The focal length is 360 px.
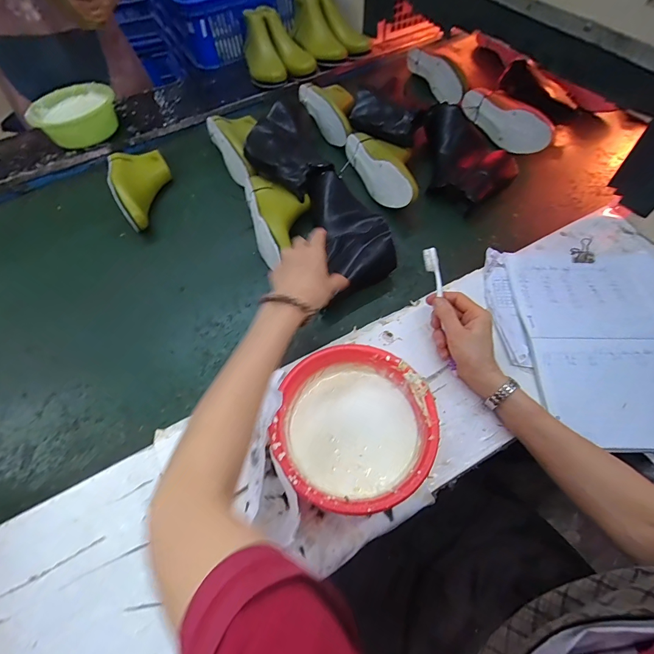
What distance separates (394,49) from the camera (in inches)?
43.37

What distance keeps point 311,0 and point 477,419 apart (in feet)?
3.883

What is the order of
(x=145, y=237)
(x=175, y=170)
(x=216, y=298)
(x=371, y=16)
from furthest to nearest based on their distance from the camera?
(x=371, y=16), (x=175, y=170), (x=145, y=237), (x=216, y=298)

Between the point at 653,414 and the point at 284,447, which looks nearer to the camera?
the point at 284,447

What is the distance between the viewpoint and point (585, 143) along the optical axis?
2.717 feet

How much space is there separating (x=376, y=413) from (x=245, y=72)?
3.379ft

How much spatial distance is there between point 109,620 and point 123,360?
35.7 cm

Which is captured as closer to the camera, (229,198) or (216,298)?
(216,298)

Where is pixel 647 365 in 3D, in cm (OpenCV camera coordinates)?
(45.2, 5.5, 50.0)

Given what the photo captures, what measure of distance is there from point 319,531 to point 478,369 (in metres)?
0.281

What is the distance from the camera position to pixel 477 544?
0.431m

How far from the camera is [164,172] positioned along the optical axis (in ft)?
2.639

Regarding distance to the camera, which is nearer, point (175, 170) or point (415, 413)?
point (415, 413)

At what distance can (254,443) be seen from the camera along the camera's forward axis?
1.507ft

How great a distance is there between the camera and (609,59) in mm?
569

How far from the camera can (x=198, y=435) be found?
29.9 cm

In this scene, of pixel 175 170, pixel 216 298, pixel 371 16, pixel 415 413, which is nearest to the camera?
pixel 415 413

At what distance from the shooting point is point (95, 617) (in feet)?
1.268

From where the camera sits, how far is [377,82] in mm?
1039

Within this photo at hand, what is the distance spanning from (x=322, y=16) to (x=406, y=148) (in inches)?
22.37

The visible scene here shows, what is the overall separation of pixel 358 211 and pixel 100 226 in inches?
21.65

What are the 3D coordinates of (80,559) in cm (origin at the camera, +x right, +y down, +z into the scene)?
(-28.8, 27.2, 41.4)

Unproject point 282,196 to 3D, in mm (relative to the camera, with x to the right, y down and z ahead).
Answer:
(-86, -250, 688)
